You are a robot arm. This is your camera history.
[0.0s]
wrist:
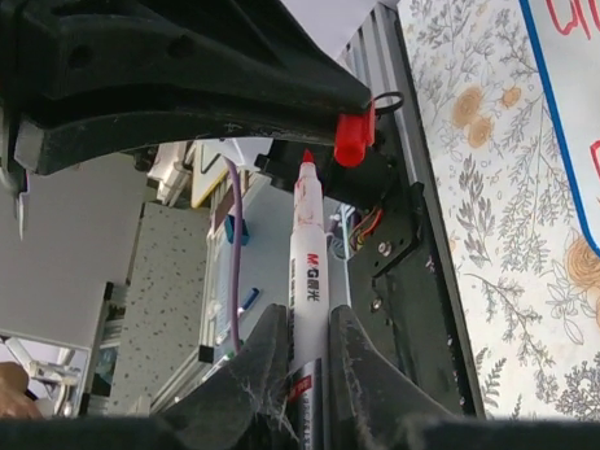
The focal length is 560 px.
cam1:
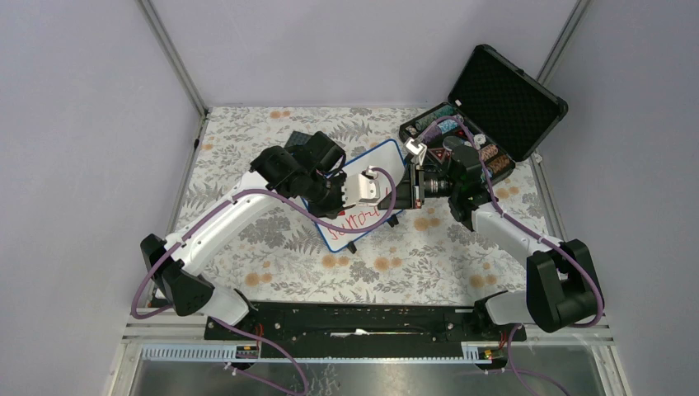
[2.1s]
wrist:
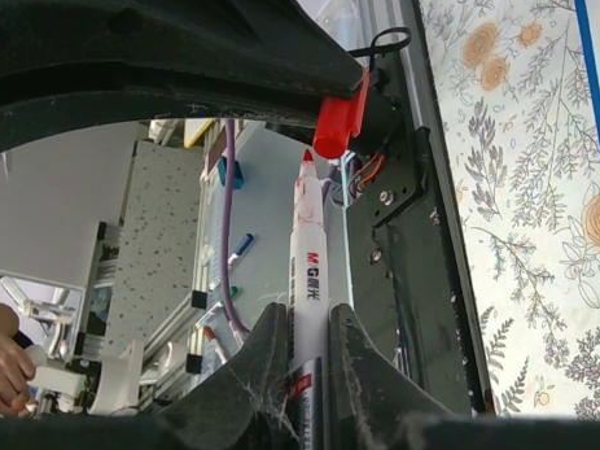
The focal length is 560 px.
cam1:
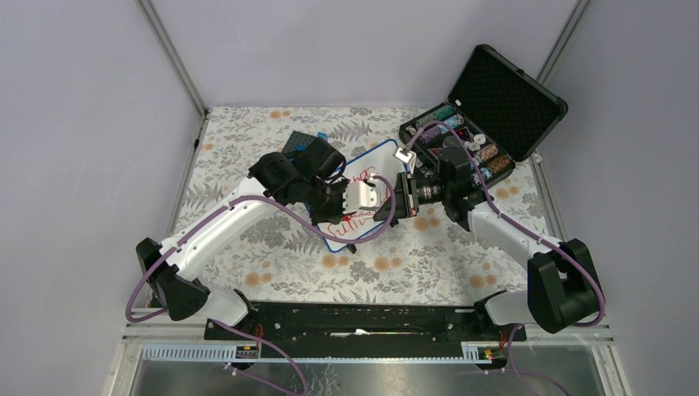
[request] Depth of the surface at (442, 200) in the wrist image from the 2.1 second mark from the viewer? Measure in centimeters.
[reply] 47.7cm
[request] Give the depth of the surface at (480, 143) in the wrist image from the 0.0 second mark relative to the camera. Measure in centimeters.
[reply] 48.7cm
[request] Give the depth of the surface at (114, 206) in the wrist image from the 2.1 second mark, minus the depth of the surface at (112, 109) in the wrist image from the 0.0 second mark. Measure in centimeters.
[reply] 228.6cm
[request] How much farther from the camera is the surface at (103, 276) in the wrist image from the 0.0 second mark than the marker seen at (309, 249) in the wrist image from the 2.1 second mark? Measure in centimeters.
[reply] 230.5cm
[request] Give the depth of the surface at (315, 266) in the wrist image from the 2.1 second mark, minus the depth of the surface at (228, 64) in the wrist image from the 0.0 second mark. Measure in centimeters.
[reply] -3.9cm
